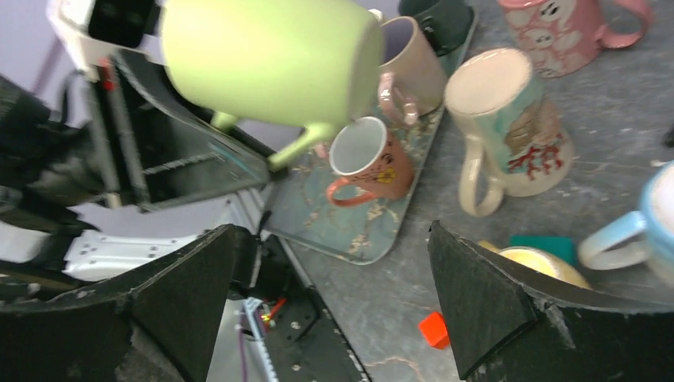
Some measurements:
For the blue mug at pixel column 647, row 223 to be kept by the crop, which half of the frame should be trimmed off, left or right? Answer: left
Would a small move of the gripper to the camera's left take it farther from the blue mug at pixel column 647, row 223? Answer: yes
